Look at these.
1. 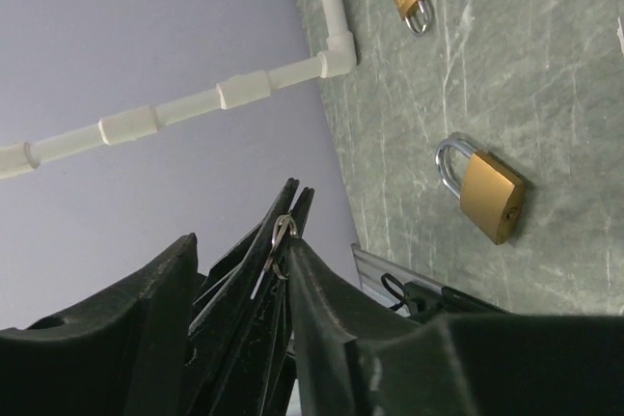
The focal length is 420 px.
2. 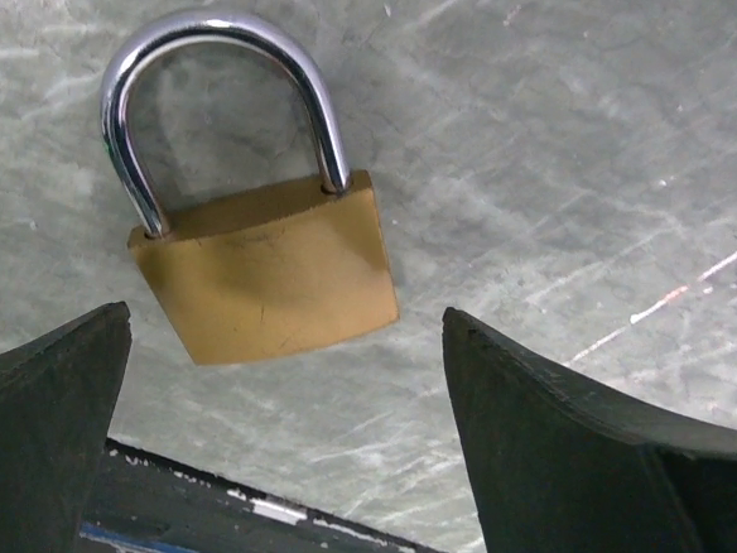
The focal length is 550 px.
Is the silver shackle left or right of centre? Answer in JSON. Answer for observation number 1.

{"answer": "right"}

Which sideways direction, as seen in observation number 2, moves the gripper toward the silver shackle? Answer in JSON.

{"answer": "left"}

